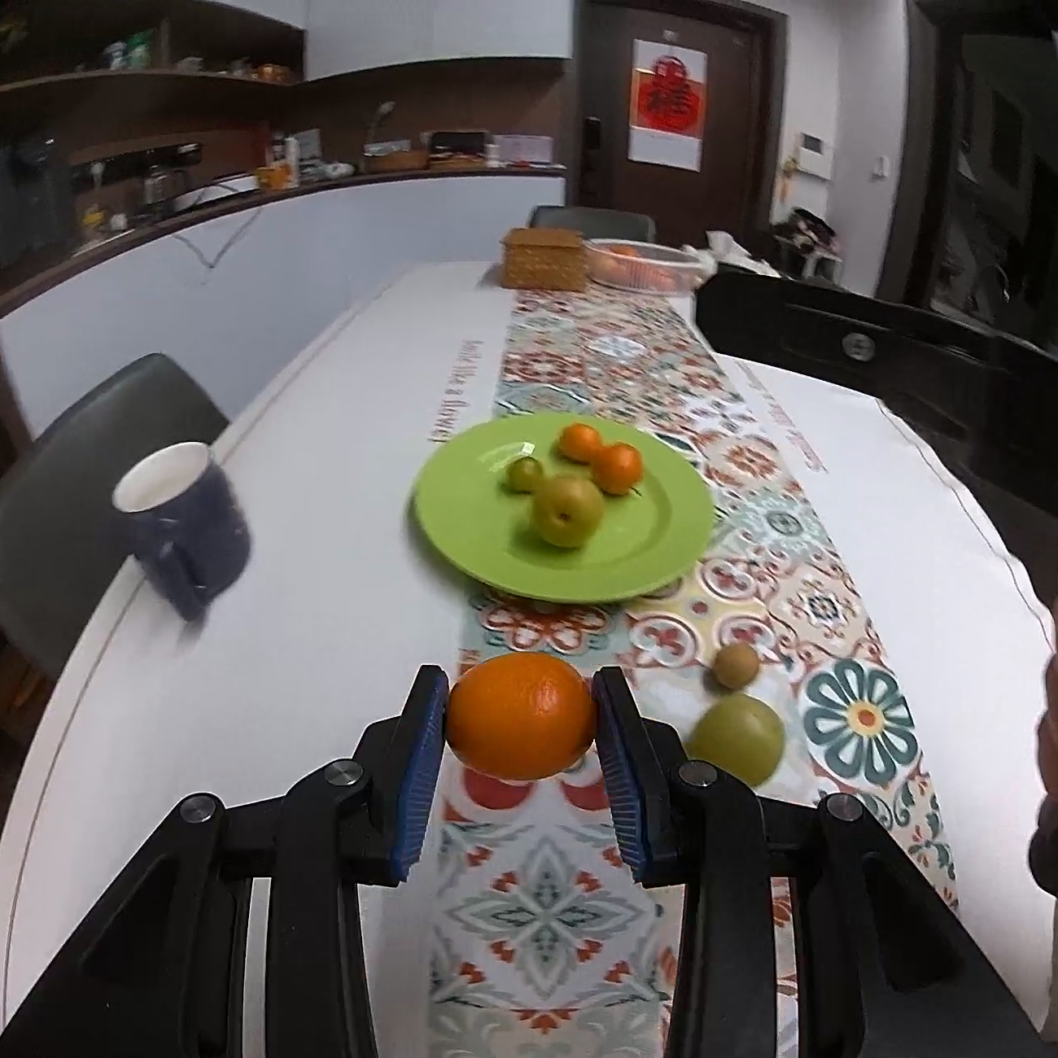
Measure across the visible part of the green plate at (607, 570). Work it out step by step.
Actual size ≈ 21.5 cm
Edge pixels: (417, 477), (709, 538)
Apparent size = √((709 − 417)² + (538 − 477)²) = 298 px
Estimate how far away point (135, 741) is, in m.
0.220
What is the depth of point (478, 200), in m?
1.556
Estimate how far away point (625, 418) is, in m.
0.482
